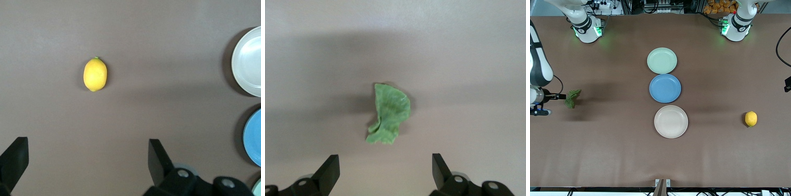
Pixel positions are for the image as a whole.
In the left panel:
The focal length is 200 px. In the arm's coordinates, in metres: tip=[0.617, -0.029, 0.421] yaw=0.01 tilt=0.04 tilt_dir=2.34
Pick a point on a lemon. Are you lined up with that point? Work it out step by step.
Lemon: at (95, 74)
Spot straight below the gripper: (102, 87)
Gap right in the image ≈ -0.016 m
Gap up in the image ≈ 0.034 m
Image right, in the arm's axes = (cos(yaw), sin(yaw)) = (cos(0.01), sin(0.01)) = (1.000, 0.010)
Image up, in the arm's axes = (-sin(yaw), cos(yaw)) = (-0.010, 1.000)
Move = gap right * image right + gap up * image up = -0.016 * (1.000, 0.010) + 0.034 * (-0.010, 1.000) = (-0.016, 0.034) m
Goal = tip + move = (0.617, -0.029) + (-0.016, 0.034) = (0.601, 0.005) m
Length of the move = sqrt((-0.016)^2 + 0.034^2) = 0.038 m
Lined up (within 0.02 m)? 0.038 >= 0.02, so no
